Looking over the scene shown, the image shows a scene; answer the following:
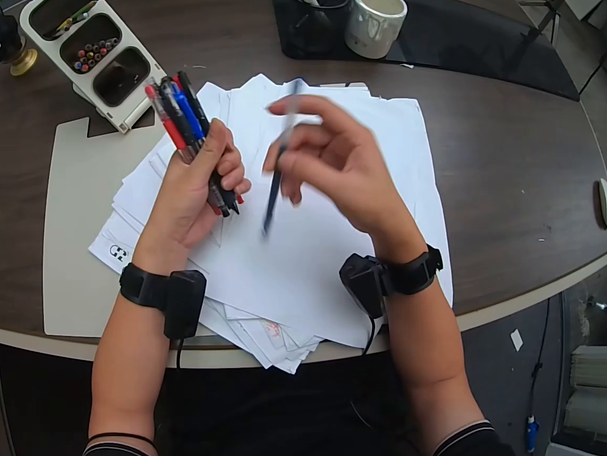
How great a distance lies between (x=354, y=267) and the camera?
295 millimetres

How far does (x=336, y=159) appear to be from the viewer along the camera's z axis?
27.1cm

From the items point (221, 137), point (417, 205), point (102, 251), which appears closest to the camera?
point (221, 137)

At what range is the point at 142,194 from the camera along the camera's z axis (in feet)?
1.21

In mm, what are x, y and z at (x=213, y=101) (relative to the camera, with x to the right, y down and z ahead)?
(-117, -170, 400)

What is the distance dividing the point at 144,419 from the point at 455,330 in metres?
0.36

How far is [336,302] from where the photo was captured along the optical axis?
14.34 inches

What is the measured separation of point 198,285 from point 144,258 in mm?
59

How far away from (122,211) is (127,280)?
11.9 cm

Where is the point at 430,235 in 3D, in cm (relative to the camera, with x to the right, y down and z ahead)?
(16.8, 1.1, 40.3)

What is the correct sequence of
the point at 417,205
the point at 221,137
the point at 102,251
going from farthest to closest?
the point at 417,205, the point at 102,251, the point at 221,137

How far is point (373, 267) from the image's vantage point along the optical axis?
0.29 metres

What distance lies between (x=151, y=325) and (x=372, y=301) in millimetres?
220

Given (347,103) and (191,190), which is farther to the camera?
(347,103)

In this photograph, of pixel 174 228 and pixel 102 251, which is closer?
pixel 174 228

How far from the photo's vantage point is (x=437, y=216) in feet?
1.35

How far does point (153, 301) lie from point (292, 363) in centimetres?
17.2

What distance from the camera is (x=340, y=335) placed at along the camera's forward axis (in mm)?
359

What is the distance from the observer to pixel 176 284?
0.28 metres

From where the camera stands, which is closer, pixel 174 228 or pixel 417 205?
pixel 174 228

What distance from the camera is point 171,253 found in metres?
0.29

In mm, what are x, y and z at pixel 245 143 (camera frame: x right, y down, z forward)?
(-70, -105, 391)

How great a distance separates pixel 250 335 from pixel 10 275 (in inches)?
13.62
